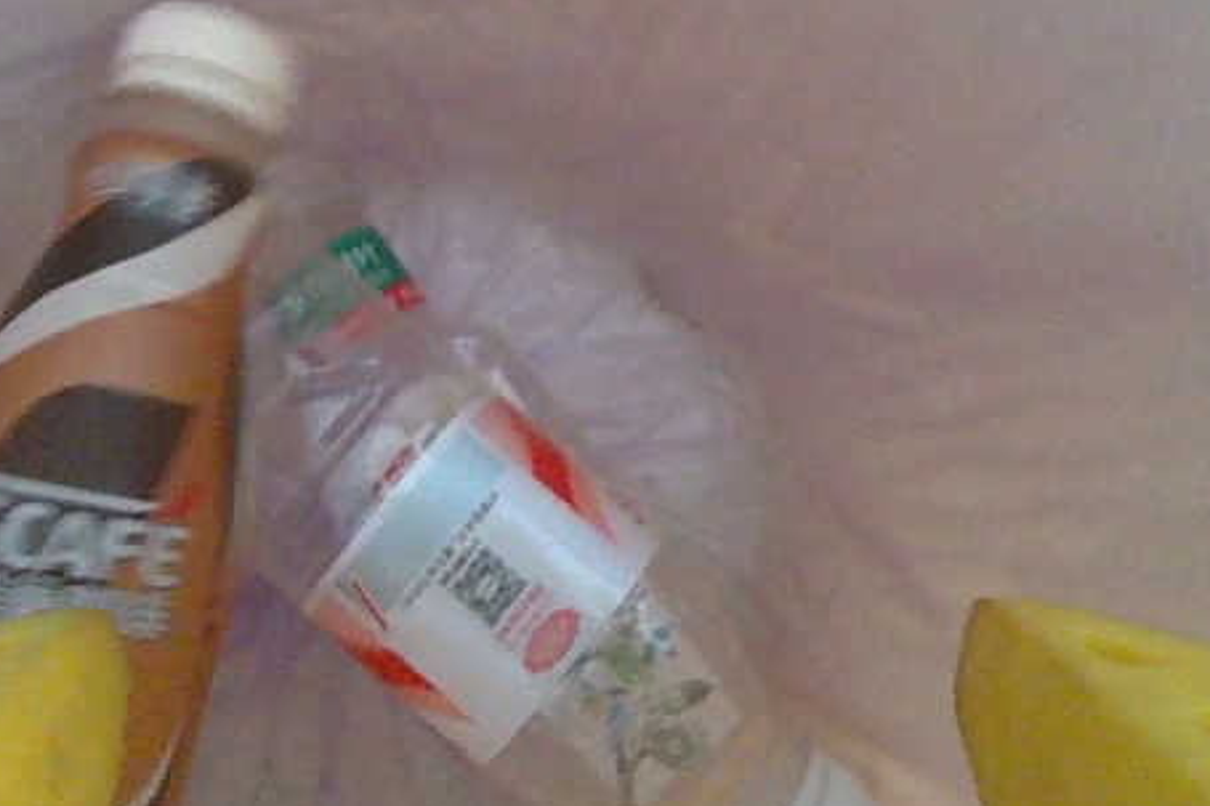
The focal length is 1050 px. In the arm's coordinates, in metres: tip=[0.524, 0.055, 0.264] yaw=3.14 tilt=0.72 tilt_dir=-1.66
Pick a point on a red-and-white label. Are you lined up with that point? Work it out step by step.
Red-and-white label: pixel (487, 591)
Where the gripper would land if it went straight down: (491, 606)
Gap right in the image ≈ 0.000 m
Gap up in the image ≈ 0.002 m
Image right, in the arm's axes = (cos(yaw), sin(yaw)) = (cos(3.14), sin(3.14)) = (-1.000, 0.002)
Image up, in the arm's axes = (-sin(yaw), cos(yaw)) = (-0.002, -1.000)
Move = gap right × image right + gap up × image up = 0.000 × (-1.000, 0.002) + 0.002 × (-0.002, -1.000) = (0.000, -0.002) m
Target = tip + move = (0.524, 0.055) + (0.000, -0.002) = (0.524, 0.053) m
Distance to move = √(0.000² + (-0.002)²) = 0.002 m
Lined up (within 0.02 m)? 0.002 < 0.02, so yes
